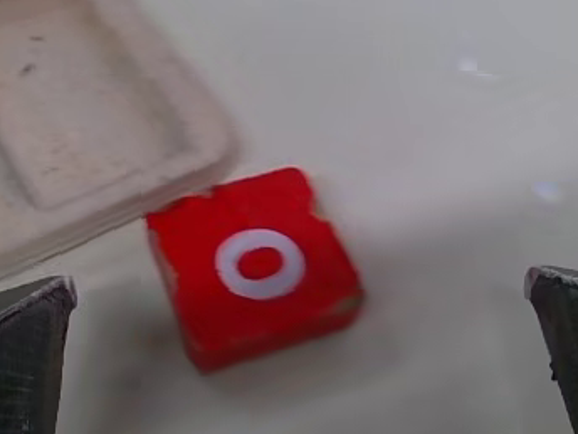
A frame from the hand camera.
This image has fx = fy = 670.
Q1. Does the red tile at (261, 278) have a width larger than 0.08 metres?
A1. Nope.

